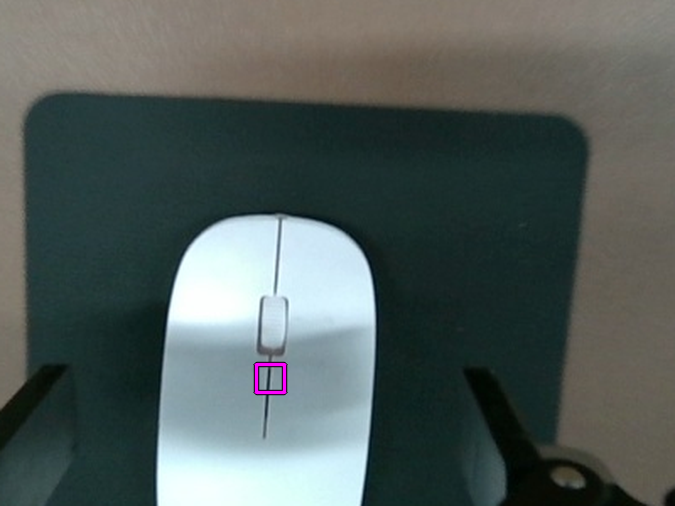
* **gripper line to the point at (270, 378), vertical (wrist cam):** Up 0.3cm
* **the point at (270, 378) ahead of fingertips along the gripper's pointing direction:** 0.9cm
